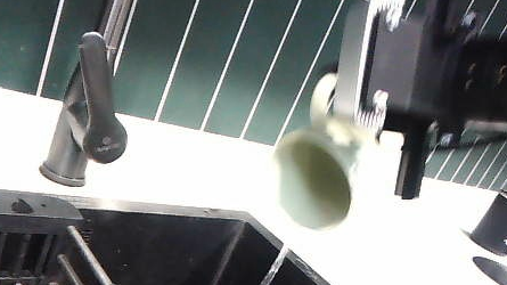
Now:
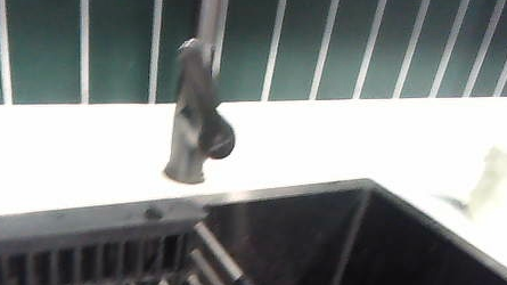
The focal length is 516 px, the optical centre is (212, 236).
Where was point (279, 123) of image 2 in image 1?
[167, 145]
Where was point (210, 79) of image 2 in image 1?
[108, 77]
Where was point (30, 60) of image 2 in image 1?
out of view
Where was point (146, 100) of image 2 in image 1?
[32, 92]
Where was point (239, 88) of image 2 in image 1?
[133, 101]
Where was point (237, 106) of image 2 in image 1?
[128, 119]
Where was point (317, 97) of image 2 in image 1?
[205, 129]
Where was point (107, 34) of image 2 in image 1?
[0, 11]
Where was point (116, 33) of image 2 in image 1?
[11, 12]
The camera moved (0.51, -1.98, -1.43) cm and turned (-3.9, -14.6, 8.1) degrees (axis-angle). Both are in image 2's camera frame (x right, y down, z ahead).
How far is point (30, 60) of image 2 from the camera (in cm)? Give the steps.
In image 1: out of view, so can't triangulate
Depth by eye: about 50.9 cm
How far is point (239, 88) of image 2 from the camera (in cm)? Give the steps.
In image 1: (133, 101)
Lens distortion: small
With the camera's turn undone = (133, 101) rotated by (3.9, 14.6, -8.1) degrees = (244, 68)
Parallax in y = 68 - 88 = -20 px
Pixels from centre = 68 - 236 = -168 px
Depth = (focal length * move down - pixels from centre * move ahead) / parallax = (516 * (-1.98) - (-168) * (-1.43)) / (-20) = (-1021.68 - 240.24) / (-20) = -1261.92 / (-20) = 63.1 cm
